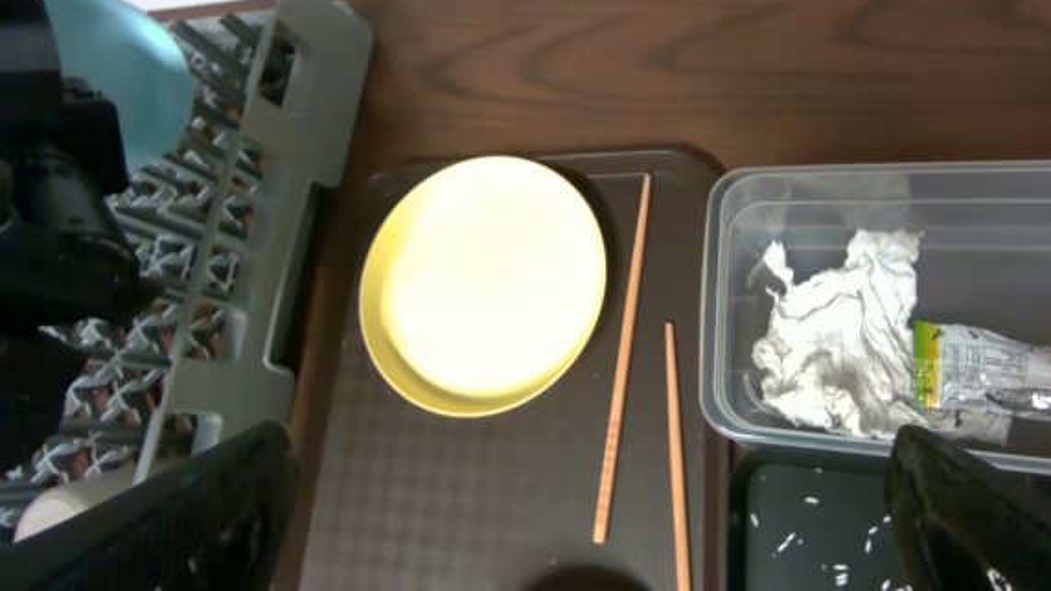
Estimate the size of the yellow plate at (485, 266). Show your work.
True size ≈ 18.6 cm
Edge pixels: (482, 159), (482, 415)
Size in pixels = 415 - 159 = 256 px
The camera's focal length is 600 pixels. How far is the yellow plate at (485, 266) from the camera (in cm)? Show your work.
Depth = focal length * true size / size in pixels = 600 * 18.6 / 256 = 43.6 cm
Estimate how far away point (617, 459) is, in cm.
37.0
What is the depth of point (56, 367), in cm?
26.3
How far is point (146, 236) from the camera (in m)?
0.51
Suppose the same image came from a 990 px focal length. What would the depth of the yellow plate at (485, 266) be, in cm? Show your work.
Depth = focal length * true size / size in pixels = 990 * 18.6 / 256 = 71.9 cm
